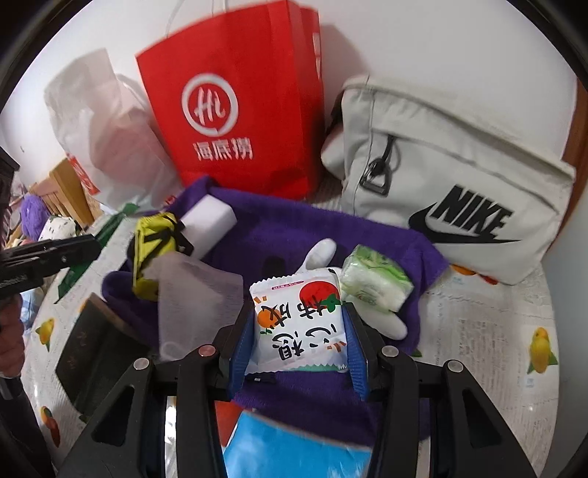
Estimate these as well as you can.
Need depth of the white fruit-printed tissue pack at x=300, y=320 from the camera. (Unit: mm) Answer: 107 mm.
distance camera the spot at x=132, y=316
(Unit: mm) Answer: 181 mm.
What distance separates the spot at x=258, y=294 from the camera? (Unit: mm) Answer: 117 mm.
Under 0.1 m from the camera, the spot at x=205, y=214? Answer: No.
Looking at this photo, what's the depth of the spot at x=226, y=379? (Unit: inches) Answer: 2.6 in.
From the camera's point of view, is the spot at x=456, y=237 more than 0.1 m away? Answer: Yes.
